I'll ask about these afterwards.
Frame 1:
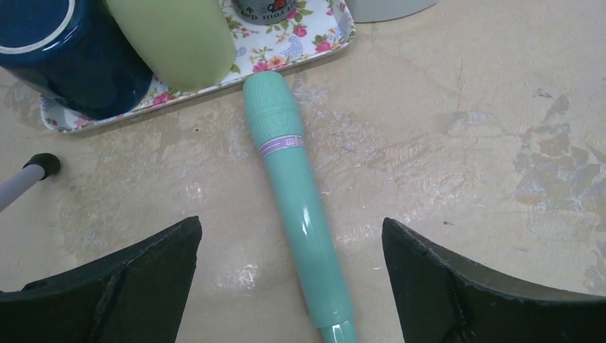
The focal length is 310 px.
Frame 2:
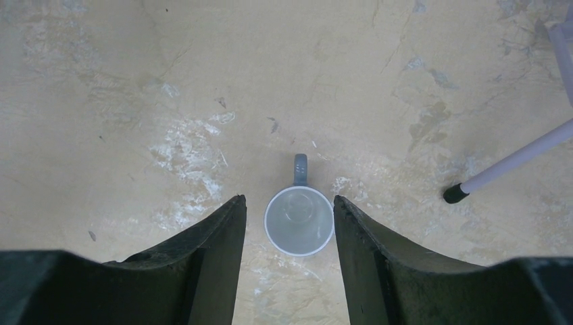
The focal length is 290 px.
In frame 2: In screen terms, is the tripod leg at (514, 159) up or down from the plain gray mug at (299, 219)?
Up

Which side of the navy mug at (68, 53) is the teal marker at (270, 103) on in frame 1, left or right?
Right

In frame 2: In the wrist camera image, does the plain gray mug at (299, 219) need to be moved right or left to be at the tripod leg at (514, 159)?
Right

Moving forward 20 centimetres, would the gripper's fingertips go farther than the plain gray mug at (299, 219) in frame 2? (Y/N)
Y

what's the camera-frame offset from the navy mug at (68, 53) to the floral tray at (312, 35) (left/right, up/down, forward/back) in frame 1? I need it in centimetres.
Right by 17.2 centimetres, up by 5.3 centimetres, forward by 9.0 centimetres

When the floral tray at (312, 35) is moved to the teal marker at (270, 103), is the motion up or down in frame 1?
Down

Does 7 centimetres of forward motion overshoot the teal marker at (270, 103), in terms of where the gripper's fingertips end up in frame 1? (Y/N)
N

